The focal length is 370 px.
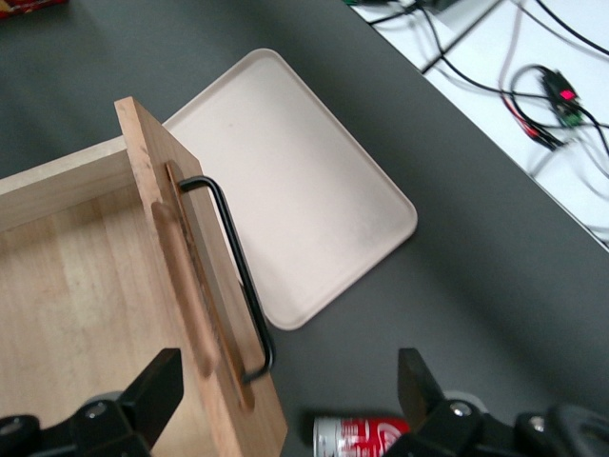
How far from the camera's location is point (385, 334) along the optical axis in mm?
530

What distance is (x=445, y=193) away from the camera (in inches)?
21.51

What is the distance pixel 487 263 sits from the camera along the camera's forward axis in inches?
20.89

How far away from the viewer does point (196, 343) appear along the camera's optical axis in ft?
0.610

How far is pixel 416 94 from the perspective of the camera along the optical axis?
22.33 inches

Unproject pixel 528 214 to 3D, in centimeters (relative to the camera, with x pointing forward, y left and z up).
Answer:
(53.4, -32.2, 2.1)

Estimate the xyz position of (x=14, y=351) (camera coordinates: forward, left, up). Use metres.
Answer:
(0.314, 0.254, -0.106)

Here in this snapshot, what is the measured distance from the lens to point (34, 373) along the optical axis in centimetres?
30.9

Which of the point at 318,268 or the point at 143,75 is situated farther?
the point at 143,75

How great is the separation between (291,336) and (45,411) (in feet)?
1.006

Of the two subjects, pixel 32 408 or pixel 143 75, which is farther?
pixel 143 75

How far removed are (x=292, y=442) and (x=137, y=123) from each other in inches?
19.14

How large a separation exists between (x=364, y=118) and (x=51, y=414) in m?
0.518

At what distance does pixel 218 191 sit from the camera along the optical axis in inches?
10.34

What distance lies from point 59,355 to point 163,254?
199 mm

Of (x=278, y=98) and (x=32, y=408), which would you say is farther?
(x=278, y=98)

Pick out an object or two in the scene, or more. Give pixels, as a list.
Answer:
- black wire handle (245, 273)

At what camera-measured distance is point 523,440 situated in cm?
8.8
